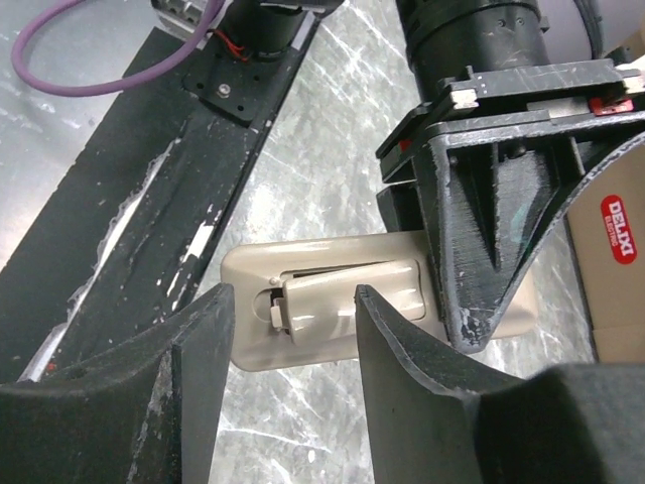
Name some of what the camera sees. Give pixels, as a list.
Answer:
- battery cover [348, 292]

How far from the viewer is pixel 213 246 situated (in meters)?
0.359

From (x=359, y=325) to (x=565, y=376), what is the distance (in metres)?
0.101

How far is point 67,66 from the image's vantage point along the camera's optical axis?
0.347 metres

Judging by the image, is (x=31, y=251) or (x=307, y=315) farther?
(x=31, y=251)

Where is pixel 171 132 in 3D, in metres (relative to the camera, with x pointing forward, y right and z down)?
(0.368, -0.129, -0.093)

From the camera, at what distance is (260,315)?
0.161 metres

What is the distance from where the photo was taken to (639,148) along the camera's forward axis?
0.465 metres

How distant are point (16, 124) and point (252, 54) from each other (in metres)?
0.209

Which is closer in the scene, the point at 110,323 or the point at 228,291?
the point at 228,291

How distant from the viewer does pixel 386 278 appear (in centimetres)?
17.0

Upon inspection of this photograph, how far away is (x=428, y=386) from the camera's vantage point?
0.066 meters

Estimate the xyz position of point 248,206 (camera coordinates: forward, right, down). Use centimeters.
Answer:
(38.4, -6.6, -3.1)

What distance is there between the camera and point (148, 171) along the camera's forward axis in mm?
347

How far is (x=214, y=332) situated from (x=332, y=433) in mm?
276

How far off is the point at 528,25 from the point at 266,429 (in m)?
0.308

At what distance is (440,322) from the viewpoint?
0.173 meters

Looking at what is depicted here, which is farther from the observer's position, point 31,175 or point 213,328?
point 31,175
